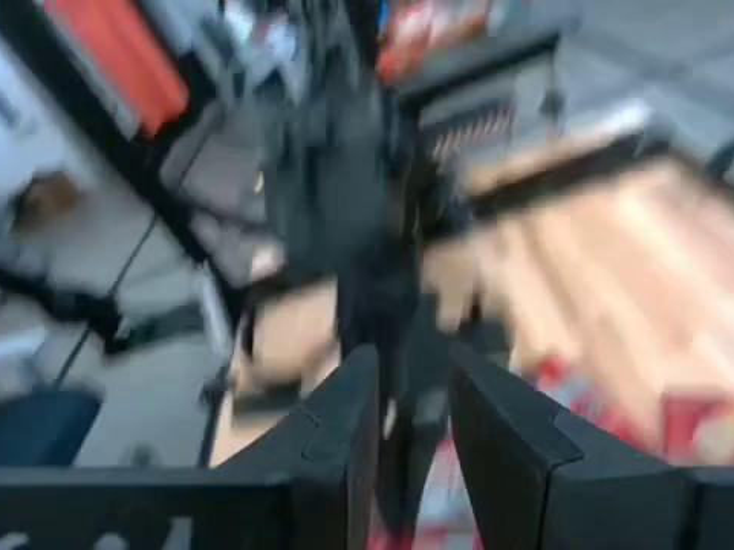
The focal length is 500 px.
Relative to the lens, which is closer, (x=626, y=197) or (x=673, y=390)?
(x=673, y=390)

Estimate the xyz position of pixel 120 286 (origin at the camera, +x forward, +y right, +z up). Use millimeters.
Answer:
(3047, -1520, -71)

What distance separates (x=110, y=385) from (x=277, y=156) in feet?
7.707

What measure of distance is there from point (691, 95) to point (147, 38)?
4.194m

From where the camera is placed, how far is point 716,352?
0.473 meters

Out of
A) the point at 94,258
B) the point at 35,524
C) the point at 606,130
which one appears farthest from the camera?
the point at 94,258

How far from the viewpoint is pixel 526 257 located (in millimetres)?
687

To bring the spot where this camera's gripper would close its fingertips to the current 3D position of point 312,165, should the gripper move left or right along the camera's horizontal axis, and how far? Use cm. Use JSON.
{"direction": "left", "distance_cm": 3.8}

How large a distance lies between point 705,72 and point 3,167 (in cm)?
535.6

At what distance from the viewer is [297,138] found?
0.827ft

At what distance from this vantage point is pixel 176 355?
224.0 centimetres

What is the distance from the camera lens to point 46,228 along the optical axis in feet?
15.115

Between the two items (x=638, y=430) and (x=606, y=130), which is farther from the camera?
(x=606, y=130)

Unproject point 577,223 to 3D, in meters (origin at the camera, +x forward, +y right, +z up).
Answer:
(0.699, 0.300, 0.073)

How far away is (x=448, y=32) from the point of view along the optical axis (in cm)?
108.3

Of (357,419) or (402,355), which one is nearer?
(357,419)

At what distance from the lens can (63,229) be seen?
4.358m

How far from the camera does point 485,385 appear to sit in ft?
0.274

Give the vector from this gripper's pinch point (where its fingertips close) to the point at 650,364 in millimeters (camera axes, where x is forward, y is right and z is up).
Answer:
(382, 274, -71)

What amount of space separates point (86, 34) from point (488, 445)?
16.768 ft

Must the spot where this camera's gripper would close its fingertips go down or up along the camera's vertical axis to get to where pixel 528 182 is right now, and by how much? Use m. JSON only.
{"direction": "up", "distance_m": 0.169}

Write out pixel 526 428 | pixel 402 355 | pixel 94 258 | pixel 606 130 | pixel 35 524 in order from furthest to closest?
1. pixel 94 258
2. pixel 606 130
3. pixel 402 355
4. pixel 526 428
5. pixel 35 524

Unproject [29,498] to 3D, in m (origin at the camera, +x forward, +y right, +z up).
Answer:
(0.034, -0.024, -0.016)

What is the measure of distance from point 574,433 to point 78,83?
0.729m

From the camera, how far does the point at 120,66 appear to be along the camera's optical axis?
4322 millimetres

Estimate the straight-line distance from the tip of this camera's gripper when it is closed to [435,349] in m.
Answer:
0.149

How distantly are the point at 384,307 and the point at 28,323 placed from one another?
364.3 centimetres
